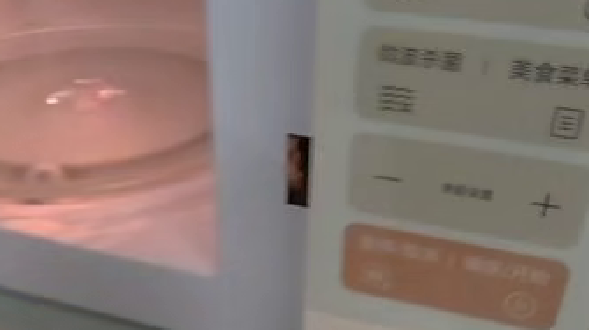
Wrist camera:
[request] Camera-to-button near (512, 197) range? In centimetres, please.
[reply] 16.8 cm from the camera.
[request] Estimate the physical length of the button near (512, 197) from the picture. In centimetres, please.
[reply] That's around 5.7 cm.
